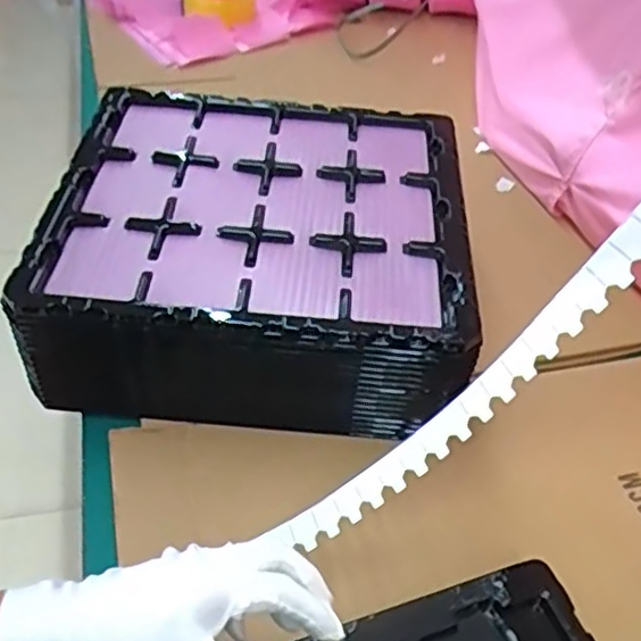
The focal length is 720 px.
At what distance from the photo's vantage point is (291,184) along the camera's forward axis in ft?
2.351

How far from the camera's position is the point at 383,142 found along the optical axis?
2.528 ft

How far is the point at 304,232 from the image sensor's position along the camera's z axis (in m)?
0.659

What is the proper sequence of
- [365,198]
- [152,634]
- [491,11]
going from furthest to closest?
[491,11] → [365,198] → [152,634]

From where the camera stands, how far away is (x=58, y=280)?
0.595 m

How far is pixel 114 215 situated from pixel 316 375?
240 millimetres

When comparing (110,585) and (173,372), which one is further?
(173,372)

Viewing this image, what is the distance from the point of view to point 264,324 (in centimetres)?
56.5

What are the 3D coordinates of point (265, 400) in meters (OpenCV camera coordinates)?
(-0.048, 0.069, 0.616)

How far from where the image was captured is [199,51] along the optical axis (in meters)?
1.117

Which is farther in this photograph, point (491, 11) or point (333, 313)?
point (491, 11)

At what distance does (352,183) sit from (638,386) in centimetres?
34.5

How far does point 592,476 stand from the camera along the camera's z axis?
629 millimetres

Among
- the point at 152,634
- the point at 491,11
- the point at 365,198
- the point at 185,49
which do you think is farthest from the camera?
the point at 185,49

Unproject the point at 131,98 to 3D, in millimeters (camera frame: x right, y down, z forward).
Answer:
(-211, -247, 800)

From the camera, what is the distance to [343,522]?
1.733 ft

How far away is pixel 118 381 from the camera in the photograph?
23.96 inches

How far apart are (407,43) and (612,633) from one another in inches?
37.85

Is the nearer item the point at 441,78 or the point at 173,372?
the point at 173,372

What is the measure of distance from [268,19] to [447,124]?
602 millimetres

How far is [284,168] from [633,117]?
0.362 metres

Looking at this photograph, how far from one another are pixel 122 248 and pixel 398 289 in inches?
9.49

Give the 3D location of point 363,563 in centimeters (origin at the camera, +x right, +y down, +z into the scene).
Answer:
(3.4, 19.3, 56.7)
